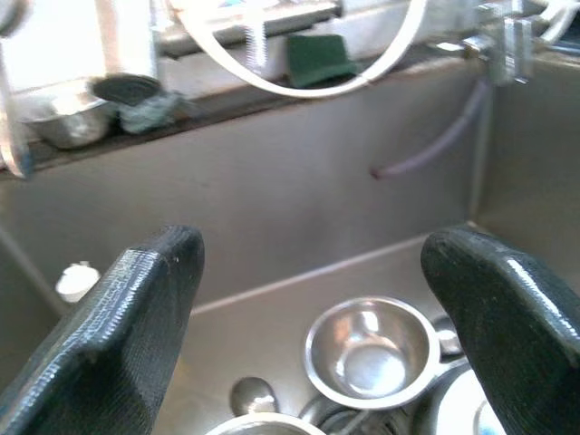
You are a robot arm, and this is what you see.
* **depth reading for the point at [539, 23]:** 24.9cm
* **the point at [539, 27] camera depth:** 25.1cm
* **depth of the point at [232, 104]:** 34.6cm
